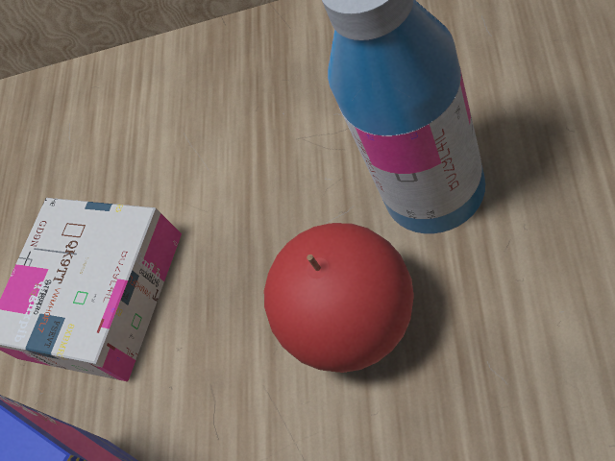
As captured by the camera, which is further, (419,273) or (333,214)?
(333,214)

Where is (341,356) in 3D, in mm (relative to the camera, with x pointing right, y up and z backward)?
(14, -51, -300)

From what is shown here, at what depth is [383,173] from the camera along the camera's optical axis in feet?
1.041

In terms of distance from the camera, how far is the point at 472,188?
1.110 feet

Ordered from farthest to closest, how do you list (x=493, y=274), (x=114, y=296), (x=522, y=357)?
(x=114, y=296)
(x=493, y=274)
(x=522, y=357)

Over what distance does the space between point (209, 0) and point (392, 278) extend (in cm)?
44.0

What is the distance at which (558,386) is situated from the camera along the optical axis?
0.306 meters

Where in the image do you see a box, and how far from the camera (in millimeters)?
(86, 286), 368 millimeters

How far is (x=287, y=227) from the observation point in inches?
15.12

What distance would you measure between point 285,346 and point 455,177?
10.2cm

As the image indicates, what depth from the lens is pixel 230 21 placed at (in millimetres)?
470

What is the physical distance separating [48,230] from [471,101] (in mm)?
230

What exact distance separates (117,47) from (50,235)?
159 millimetres

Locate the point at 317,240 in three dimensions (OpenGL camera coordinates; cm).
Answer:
(0.4, -0.4, -30.7)

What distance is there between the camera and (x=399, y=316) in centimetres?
30.3

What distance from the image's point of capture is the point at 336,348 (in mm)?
297

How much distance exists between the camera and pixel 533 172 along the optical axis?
354 mm

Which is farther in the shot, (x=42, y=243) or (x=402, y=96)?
(x=42, y=243)
